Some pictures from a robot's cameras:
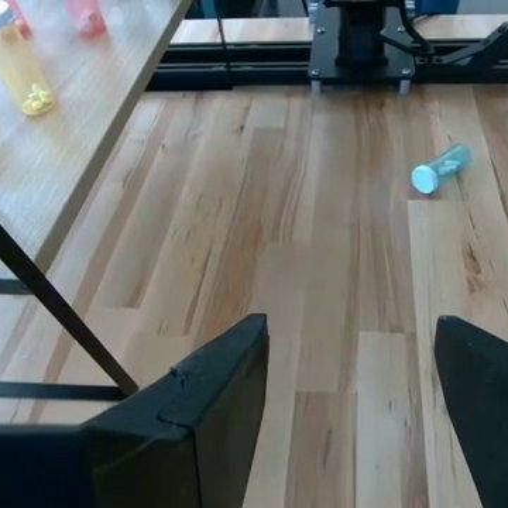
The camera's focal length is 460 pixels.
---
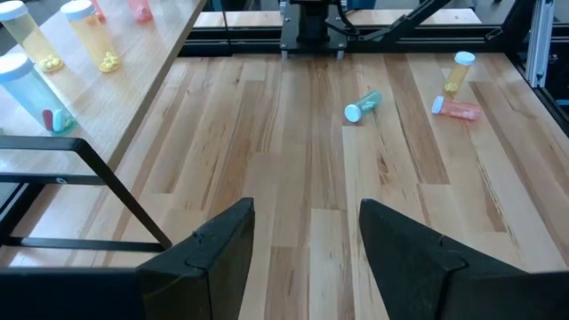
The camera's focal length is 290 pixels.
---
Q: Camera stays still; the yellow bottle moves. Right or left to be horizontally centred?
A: Left
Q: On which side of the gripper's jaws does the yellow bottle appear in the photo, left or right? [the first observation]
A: Left
